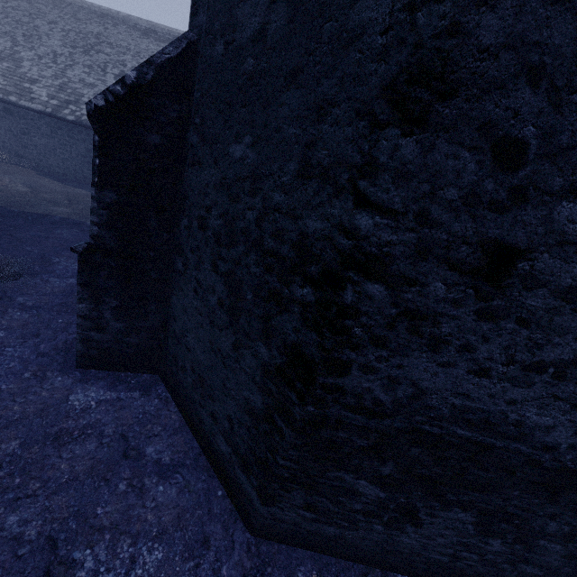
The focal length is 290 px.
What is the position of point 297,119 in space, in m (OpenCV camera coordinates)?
(0.07, -1.38, 2.35)

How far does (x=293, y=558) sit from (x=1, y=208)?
13.1m

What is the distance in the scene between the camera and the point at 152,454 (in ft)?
13.3

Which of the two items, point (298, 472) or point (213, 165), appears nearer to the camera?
point (298, 472)

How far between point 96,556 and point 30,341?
392 cm

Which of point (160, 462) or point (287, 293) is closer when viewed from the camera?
point (287, 293)

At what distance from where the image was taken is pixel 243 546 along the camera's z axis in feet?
11.2

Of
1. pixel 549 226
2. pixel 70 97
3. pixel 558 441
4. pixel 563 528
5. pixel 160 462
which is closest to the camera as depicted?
pixel 549 226

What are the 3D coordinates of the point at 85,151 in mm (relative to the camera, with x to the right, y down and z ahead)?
(-10323, -6981, 14648)

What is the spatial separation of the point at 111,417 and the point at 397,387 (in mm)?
4221

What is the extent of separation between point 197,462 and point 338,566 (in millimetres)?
2187

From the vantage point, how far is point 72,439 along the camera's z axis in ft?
12.9

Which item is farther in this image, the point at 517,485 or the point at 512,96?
the point at 517,485

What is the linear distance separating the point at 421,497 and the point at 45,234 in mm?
11415

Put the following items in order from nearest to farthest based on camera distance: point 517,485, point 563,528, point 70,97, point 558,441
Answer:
point 558,441 < point 517,485 < point 563,528 < point 70,97

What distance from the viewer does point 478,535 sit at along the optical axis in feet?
10.2

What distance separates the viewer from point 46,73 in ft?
49.0

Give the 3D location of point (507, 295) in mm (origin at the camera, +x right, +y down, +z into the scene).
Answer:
(1535, 47, 2025)

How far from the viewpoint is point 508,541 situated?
3.10 meters

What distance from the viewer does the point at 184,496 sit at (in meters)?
3.70

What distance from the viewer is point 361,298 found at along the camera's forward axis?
7.09ft

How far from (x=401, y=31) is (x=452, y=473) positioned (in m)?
3.55

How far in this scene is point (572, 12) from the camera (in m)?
1.44
